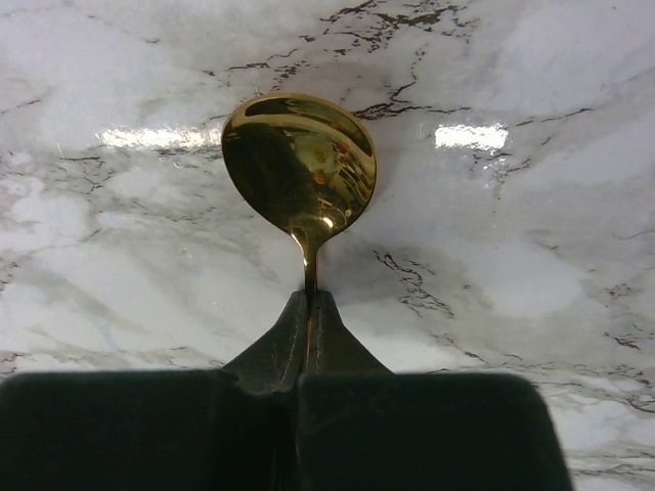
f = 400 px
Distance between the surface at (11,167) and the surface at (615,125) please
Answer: They're about 176 millimetres apart.
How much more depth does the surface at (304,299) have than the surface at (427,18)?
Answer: It's 47 millimetres farther away.
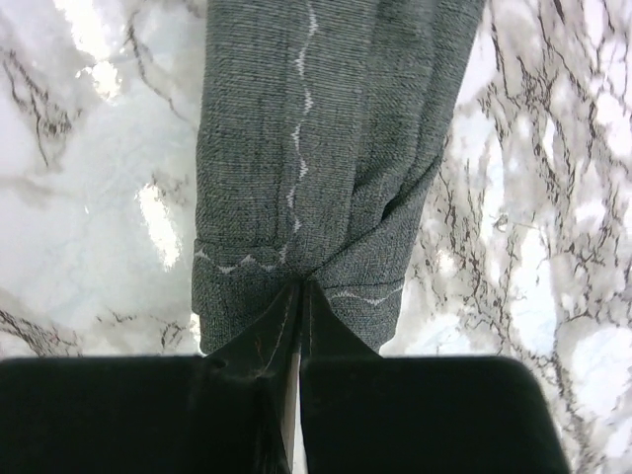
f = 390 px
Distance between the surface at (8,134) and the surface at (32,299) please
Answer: They're about 61 millimetres apart.
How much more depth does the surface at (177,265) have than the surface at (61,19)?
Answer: It's 32 millimetres farther away.
